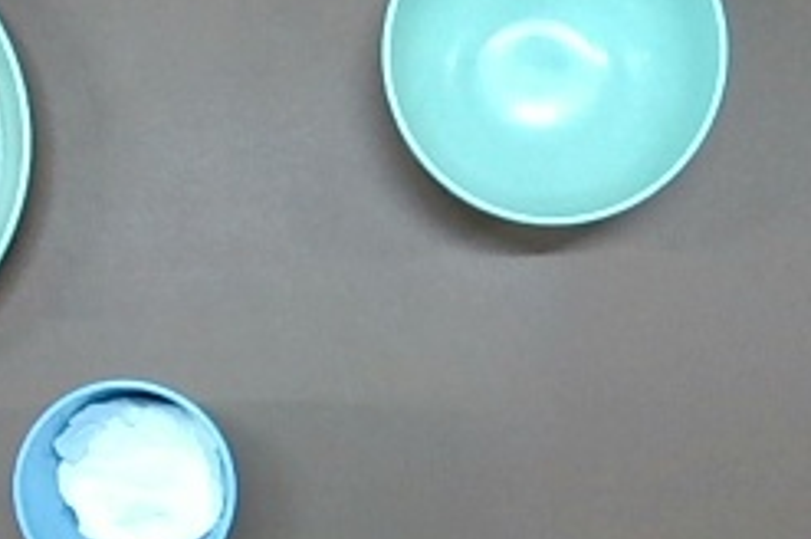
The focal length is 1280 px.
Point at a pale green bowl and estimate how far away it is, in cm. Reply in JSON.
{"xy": [559, 31], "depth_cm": 53.4}
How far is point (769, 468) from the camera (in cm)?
55.6
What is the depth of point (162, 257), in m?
0.553
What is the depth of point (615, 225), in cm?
55.1
